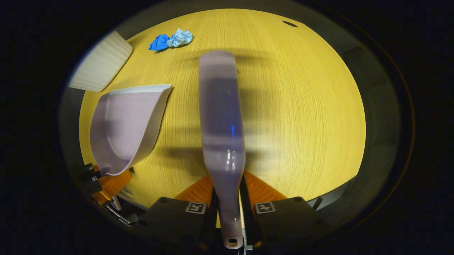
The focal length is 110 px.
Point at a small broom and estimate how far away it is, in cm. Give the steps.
Location: (221, 117)
Opposite edges: (202, 152), (244, 148)
Size in the image = √((244 − 202)² + (152 − 148)²) = 42 px
Actual size ≈ 3.4 cm
Depth = focal length × actual size / size in the image = 110 × 3.4 / 42 = 8.9 cm
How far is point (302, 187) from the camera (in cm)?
12.9
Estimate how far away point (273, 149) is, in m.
0.13
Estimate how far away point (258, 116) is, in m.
0.13
